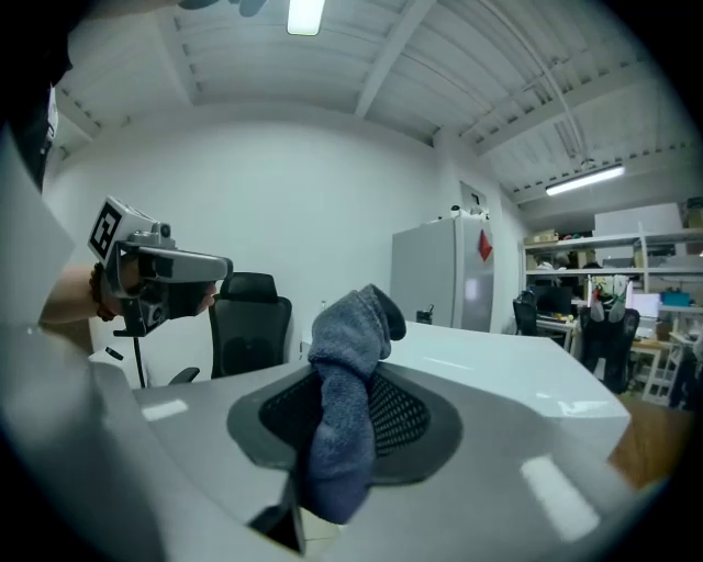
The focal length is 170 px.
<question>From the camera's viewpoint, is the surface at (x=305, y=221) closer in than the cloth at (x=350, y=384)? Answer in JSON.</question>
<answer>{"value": false}</answer>
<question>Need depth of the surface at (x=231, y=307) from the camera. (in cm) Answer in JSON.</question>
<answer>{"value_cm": 89}</answer>
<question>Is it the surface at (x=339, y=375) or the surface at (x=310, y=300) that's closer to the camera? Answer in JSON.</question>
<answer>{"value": "surface at (x=339, y=375)"}</answer>
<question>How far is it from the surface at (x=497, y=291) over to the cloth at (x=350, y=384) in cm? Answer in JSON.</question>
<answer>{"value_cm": 211}</answer>
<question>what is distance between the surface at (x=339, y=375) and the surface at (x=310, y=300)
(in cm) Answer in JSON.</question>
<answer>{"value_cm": 108}</answer>
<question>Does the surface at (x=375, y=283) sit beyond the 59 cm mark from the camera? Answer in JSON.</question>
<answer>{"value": true}</answer>
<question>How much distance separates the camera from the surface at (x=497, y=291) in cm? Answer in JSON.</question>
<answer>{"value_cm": 144}</answer>
